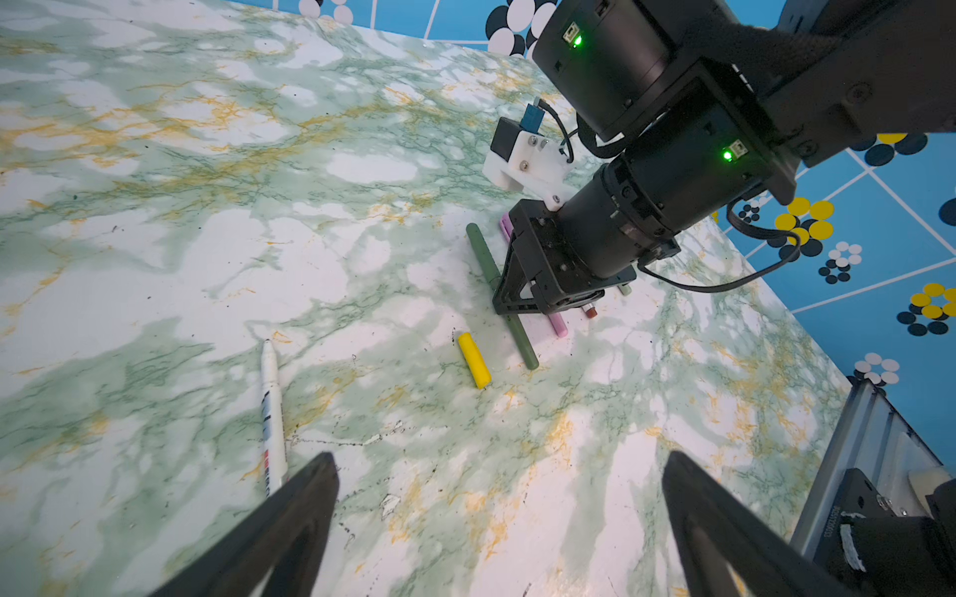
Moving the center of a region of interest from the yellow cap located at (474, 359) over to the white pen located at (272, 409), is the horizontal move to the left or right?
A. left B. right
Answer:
A.
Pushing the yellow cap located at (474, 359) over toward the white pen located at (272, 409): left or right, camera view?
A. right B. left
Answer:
B.
